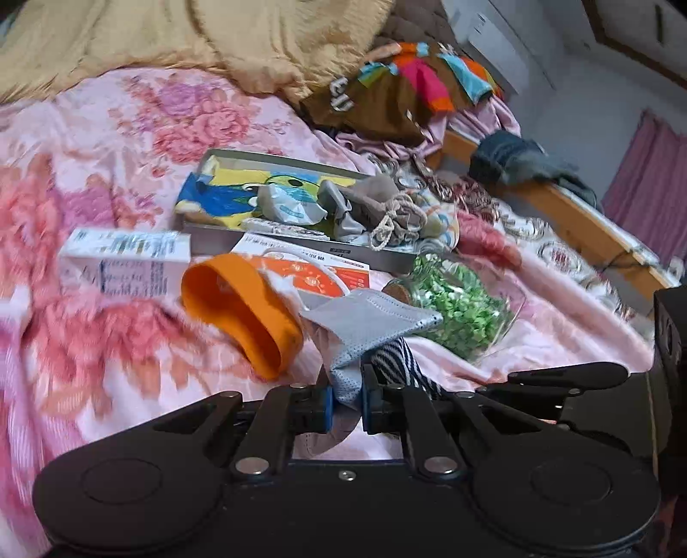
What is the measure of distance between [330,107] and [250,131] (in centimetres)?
22.7

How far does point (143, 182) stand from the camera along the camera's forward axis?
0.364 m

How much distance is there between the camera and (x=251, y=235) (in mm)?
299

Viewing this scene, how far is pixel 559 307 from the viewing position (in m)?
0.407

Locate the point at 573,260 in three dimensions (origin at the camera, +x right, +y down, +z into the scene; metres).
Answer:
(0.394, -0.064, 0.458)

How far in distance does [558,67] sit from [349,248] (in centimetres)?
328.6

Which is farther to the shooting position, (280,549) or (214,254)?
(214,254)

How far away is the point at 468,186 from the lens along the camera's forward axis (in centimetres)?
57.8

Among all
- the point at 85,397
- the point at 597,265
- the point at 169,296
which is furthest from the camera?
the point at 597,265

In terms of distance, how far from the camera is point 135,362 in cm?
15.5

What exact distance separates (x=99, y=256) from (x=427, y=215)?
349mm

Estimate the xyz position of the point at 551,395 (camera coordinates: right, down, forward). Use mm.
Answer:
(121, 58, 157)

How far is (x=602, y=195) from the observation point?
79.72 inches

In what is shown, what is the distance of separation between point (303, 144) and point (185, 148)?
0.264m

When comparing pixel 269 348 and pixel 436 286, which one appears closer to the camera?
pixel 269 348

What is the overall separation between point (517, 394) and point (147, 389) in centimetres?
22.0

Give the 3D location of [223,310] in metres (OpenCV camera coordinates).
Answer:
(-0.083, 0.009, 0.205)

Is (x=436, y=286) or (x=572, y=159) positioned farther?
(x=572, y=159)

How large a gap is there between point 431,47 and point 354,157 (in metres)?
0.498

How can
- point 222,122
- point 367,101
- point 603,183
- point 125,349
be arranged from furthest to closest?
1. point 603,183
2. point 367,101
3. point 222,122
4. point 125,349

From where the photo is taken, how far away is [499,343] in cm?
34.2

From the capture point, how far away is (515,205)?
0.592 m

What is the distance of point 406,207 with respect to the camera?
36.5 cm
